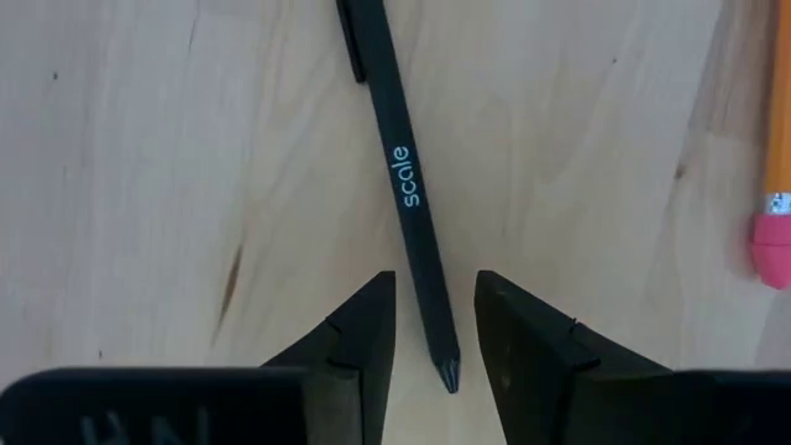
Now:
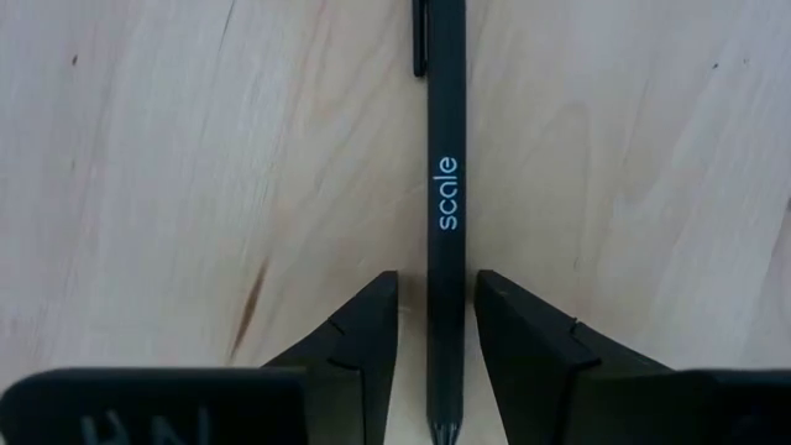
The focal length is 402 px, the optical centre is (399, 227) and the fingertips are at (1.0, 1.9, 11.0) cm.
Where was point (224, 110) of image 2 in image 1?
[198, 117]
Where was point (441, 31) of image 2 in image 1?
[375, 45]
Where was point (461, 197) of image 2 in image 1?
[418, 178]
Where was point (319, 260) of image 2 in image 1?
[288, 240]
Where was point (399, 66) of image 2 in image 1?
[343, 72]
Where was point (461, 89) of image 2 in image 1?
[395, 91]
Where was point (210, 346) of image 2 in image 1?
[198, 327]
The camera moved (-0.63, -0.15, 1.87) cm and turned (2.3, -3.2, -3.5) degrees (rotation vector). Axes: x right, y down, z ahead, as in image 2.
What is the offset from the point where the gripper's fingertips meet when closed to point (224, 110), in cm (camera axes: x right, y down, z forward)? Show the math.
In image 1: (198, 117)
Lens distortion: small, but there's too little parallax to triangulate reliably
Depth ≈ 9.9 cm
Right of the camera = (x − centre x) × depth / focal length = (224 − 399) × 9.9 / 402 = -4.3 cm
Down from the camera = (y − centre y) × depth / focal length = (110 − 227) × 9.9 / 402 = -2.9 cm
From the fingertips = (right, down, depth) − fingertips = (-4.3, -2.9, 9.9) − (1.0, 1.9, 11.0) = (-5.3, -4.8, -1.1) cm
Between the fingers? no
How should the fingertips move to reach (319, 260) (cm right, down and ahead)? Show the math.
In image 1: (288, 240)
Lens distortion: small
Corrected for the turn = (288, 240) rotated by (-2.3, 3.2, 3.5) degrees = (311, 250)
Disparity in y = 250 − 260 = -10 px
Pixels from centre = 250 − 227 = 23 px
Depth = (focal length × move down − pixels from centre × move ahead) / disparity = (402 × (-0.15) − 23 × 1.87) / (-10) = (-60.3 − 43.01) / (-10) = -103.31 / (-10) = 10.3 cm
Right of the camera = (x − centre x) × depth / focal length = (319 − 399) × 10.3 / 402 = -2.0 cm
Down from the camera = (y − centre y) × depth / focal length = (260 − 227) × 10.3 / 402 = 0.8 cm
From the fingertips = (right, down, depth) − fingertips = (-2.0, 0.8, 10.3) − (1.0, 1.9, 11.0) = (-3.0, -1.1, -0.7) cm
Between the fingers? maybe
